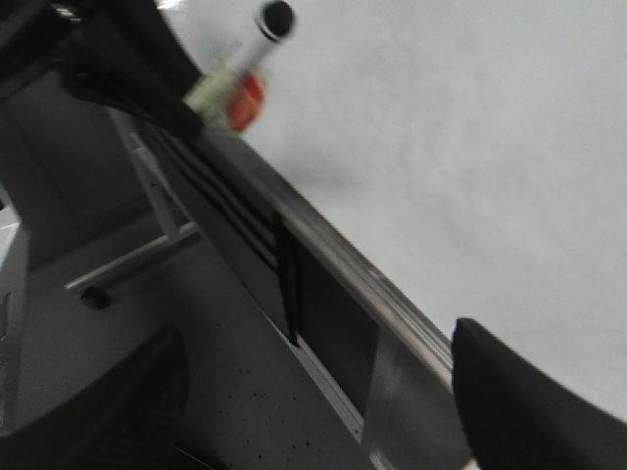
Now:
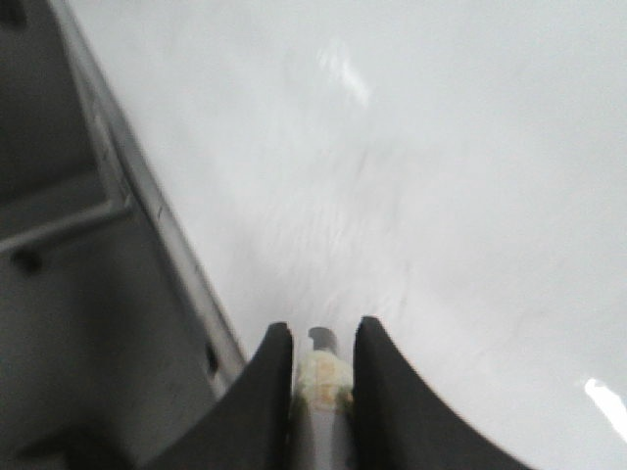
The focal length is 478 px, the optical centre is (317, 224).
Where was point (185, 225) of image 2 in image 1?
hidden
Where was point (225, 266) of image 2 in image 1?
[283, 135]
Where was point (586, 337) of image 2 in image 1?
out of view
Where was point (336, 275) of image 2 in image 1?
[404, 89]
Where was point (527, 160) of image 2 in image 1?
out of view
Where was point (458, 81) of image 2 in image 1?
out of view
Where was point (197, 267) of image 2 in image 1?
[254, 149]
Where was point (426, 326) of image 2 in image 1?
[520, 94]
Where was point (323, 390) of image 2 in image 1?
moved
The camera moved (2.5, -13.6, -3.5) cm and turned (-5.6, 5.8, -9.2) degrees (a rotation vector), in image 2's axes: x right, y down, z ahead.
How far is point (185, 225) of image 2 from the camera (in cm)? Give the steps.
In image 1: hidden, so can't triangulate
Estimated depth ≈ 39.6 cm
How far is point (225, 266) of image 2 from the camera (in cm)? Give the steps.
In image 1: (283, 135)
Lens distortion: small
Without the rotation = (283, 135) rotated by (5.6, -5.8, 9.2) degrees = (252, 76)
Disparity in y = 76 − 266 = -190 px
Pixels from centre = 76 − 224 = -148 px
Depth = (focal length × move down − pixels from centre × move ahead) ÷ disparity = (478 × (-13.6) − (-148) × (-3.5)) ÷ (-190) = (-6500.8 − 518) ÷ (-190) = -7018.8 ÷ (-190) = 36.9 cm
